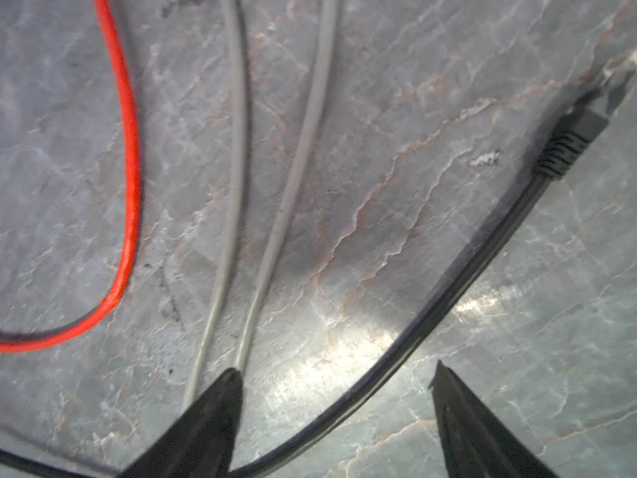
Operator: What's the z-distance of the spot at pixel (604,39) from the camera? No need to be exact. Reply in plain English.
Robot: The camera is 9 cm from the spot at pixel (604,39).
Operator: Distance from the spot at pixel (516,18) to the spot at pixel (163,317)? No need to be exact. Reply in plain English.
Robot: 21 cm
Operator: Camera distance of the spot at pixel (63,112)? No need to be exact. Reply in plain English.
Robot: It's about 15 cm away.
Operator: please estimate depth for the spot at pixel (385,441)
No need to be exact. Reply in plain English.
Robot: 14 cm, roughly.
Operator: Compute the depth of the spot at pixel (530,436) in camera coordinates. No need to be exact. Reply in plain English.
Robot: Its depth is about 12 cm.
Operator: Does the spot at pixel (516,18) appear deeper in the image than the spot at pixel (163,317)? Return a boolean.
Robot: False
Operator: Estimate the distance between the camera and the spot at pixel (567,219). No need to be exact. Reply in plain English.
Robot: I'd say 10 cm.
